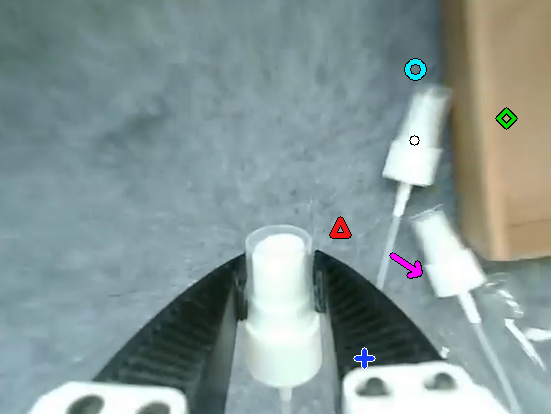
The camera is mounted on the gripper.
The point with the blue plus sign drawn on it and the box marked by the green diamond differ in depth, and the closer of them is the point with the blue plus sign drawn on it.
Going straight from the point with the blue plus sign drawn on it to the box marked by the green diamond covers 16 centimetres.
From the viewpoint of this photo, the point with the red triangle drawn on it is 22 centimetres away.
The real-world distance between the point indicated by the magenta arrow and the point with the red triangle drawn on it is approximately 5 centimetres.
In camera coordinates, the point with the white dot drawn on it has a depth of 19 centimetres.
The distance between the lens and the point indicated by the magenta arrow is 22 centimetres.
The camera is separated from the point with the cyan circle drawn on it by 20 centimetres.
